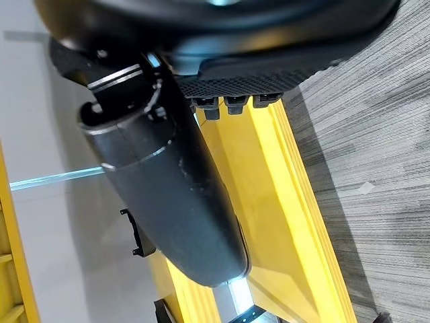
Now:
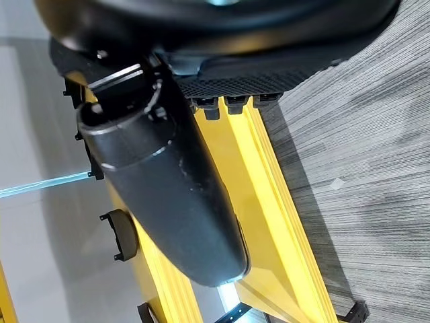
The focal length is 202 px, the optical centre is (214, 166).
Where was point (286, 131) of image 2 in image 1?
[311, 130]
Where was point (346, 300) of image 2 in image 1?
[368, 311]
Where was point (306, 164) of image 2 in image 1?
[331, 166]
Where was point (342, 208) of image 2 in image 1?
[371, 214]
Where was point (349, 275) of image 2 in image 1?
[374, 285]
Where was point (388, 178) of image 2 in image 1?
[425, 184]
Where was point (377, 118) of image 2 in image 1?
[415, 119]
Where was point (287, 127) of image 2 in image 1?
[313, 126]
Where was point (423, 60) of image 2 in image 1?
out of view
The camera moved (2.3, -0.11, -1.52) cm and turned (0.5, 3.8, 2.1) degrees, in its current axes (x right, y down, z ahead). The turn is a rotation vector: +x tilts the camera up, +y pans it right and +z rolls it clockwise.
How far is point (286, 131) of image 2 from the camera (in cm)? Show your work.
Same point in image 1: (311, 130)
Lens distortion: small
Without the rotation = (311, 130) rotated by (-0.5, -3.8, -2.1) degrees = (294, 130)
Disparity in x = 294 − 286 = 8 px, too small to triangulate
Depth by eye ≈ 81.3 cm
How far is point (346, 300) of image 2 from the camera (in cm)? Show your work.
Same point in image 1: (368, 311)
Lens distortion: small
Without the rotation = (368, 311) rotated by (-0.5, -3.8, -2.1) degrees = (354, 301)
Disparity in x = 354 − 346 = 8 px, too small to triangulate
Depth by eye ≈ 74.4 cm
